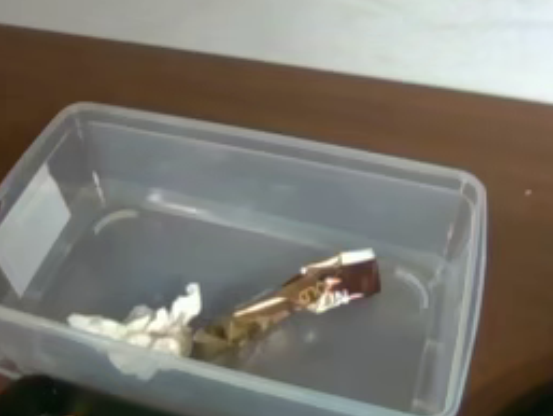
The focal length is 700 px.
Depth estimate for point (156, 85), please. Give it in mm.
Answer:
706 mm from the camera.
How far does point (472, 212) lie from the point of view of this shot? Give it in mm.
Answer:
Maybe 450 mm.
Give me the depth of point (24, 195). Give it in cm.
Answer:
Around 49.0 cm.
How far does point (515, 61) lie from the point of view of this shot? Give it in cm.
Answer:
About 64.5 cm from the camera.
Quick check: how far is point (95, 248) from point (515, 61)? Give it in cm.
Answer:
My estimate is 41.1 cm.
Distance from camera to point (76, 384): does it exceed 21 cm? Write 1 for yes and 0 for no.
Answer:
1
